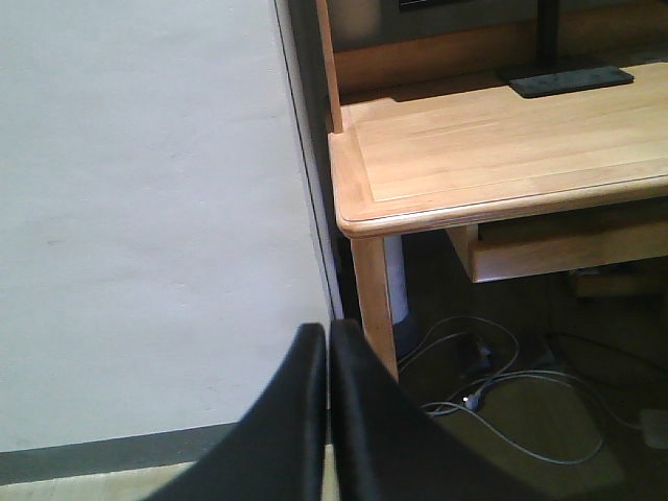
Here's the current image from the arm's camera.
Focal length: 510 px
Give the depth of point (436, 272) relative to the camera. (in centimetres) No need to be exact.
around 170 cm
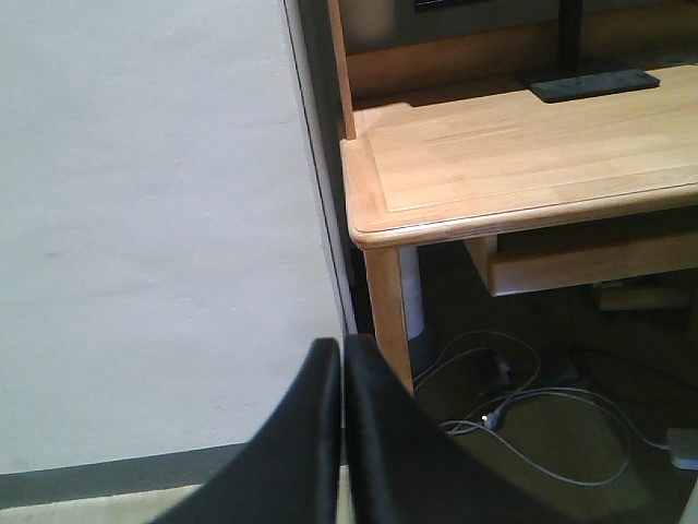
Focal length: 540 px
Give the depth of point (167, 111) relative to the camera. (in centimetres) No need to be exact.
around 78 cm
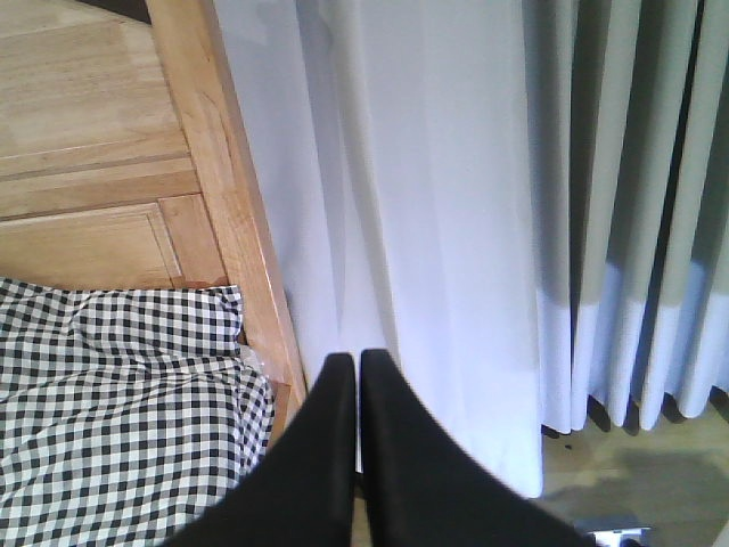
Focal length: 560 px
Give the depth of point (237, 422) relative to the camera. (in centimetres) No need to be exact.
around 70 cm
